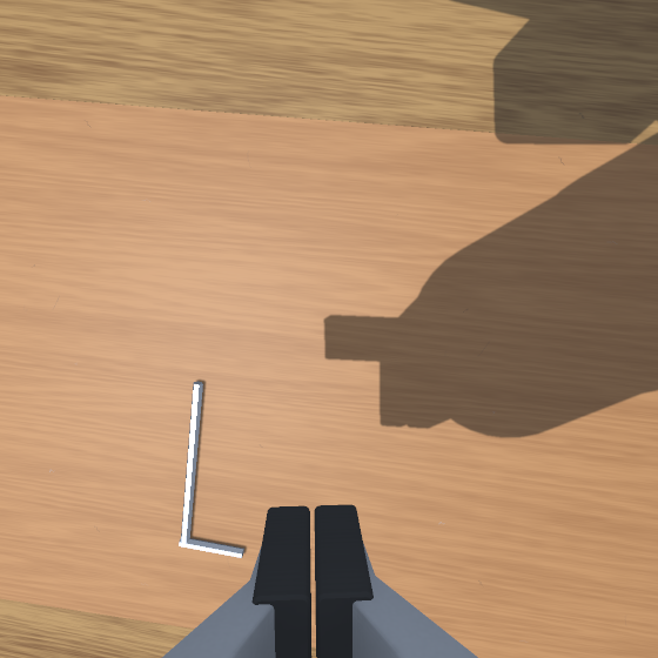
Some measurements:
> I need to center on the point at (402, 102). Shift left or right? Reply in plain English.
The side of the gripper that the point at (402, 102) is on is the right.
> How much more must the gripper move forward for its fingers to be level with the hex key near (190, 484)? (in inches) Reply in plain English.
The approach-axis offset between the TCP and the hex key near (190, 484) is 3.0 inches.
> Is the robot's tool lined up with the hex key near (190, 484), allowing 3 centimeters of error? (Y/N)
N
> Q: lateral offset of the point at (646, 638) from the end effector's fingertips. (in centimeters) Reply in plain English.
The left/right gap between the gripper fingers and the point at (646, 638) measures 12.8 centimeters right.
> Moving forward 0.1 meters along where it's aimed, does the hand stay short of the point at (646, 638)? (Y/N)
N
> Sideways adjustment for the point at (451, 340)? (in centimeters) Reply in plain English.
I need to move sideways to line up with the point at (451, 340), and the move is 4.9 centimeters right.
